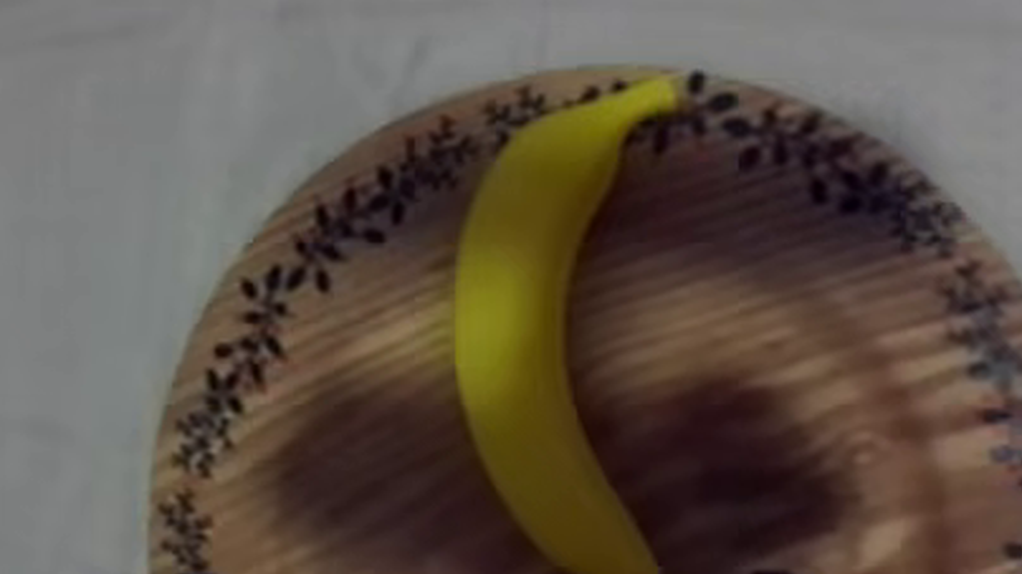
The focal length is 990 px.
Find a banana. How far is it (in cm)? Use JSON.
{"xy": [537, 335], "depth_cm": 26.9}
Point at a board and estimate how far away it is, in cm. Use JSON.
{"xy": [823, 403], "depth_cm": 27.6}
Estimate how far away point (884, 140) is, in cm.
27.4
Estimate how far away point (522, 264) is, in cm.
26.7
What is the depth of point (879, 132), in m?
0.27
